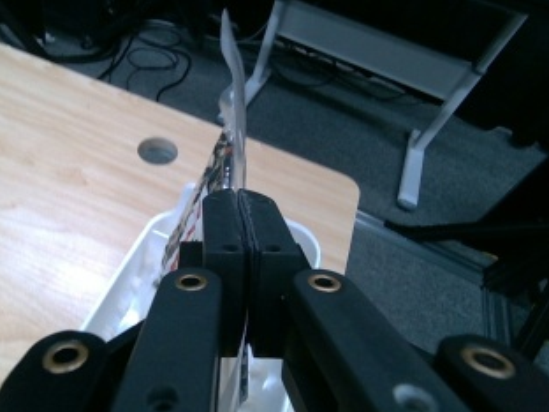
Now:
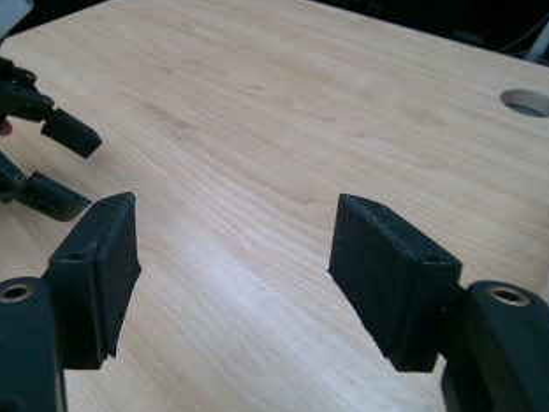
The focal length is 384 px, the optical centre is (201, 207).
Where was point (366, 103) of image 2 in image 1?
[25, 168]
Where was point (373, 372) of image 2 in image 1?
out of view
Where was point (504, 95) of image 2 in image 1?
[142, 145]
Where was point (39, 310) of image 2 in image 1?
on the gripper
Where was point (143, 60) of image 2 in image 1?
out of view
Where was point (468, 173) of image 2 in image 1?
[91, 230]
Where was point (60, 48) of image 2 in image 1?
out of view
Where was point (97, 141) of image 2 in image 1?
out of view
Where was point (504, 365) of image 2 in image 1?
on the gripper
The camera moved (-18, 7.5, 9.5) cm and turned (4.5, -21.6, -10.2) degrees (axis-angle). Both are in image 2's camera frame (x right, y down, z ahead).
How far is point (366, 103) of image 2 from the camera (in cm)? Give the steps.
Same point in image 1: (25, 168)
Lens distortion: small
Without the rotation = (25, 168) rotated by (-4.5, 21.6, 10.2) degrees = (187, 185)
Disparity in x = 187 - 366 = -179 px
Pixels from centre = 187 - 201 = -14 px
Depth = (focal length * move right - pixels from centre * move ahead) / disparity = (384 * (-18) - (-14) * 9.5) / (-179) = (-6912 - (-133)) / (-179) = -6779 / (-179) = 37.9 cm
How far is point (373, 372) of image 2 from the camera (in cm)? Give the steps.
Same point in image 1: out of view, so can't triangulate
Depth ≈ 20.5 cm
